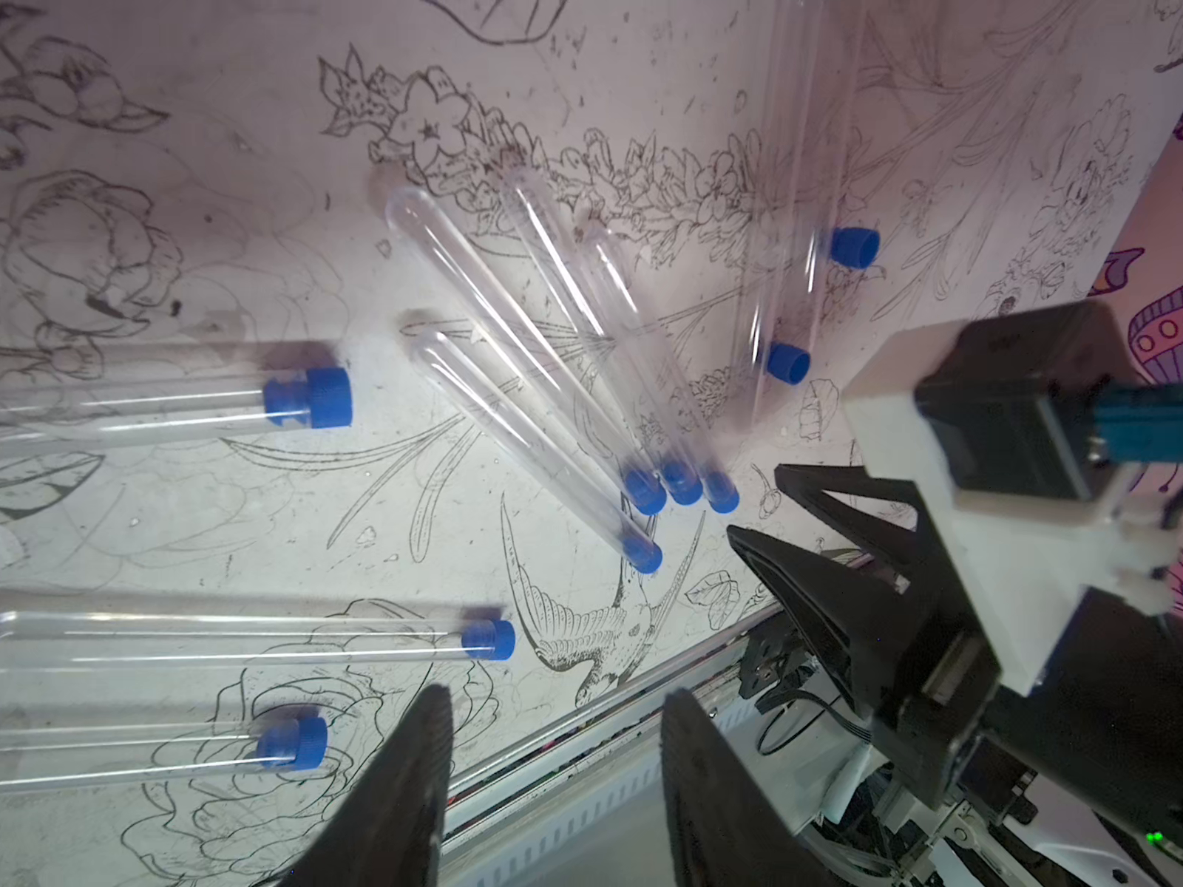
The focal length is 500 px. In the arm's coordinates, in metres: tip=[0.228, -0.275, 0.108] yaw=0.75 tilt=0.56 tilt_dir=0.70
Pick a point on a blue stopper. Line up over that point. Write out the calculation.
Blue stopper: at (682, 485)
Where the gripper would land: (408, 469)
Error right in the image ≈ 0.119 m
Error up in the image ≈ -0.041 m
Image right, in the arm's axes = (cos(yaw), sin(yaw)) = (cos(0.75), sin(0.75)) = (0.732, 0.682)
Image up, in the arm's axes = (-sin(yaw), cos(yaw)) = (-0.682, 0.732)
Move = error right · image right + error up · image up = 0.119 · (0.732, 0.682) + (-0.041) · (-0.682, 0.732) = (0.115, 0.051) m
New position = tip + move = (0.228, -0.275) + (0.115, 0.051) = (0.343, -0.224) m
Length of the move = √(0.115² + 0.051²) = 0.126 m
Lined up before the move (within 0.02 m)? 0.126 ≥ 0.02, so no
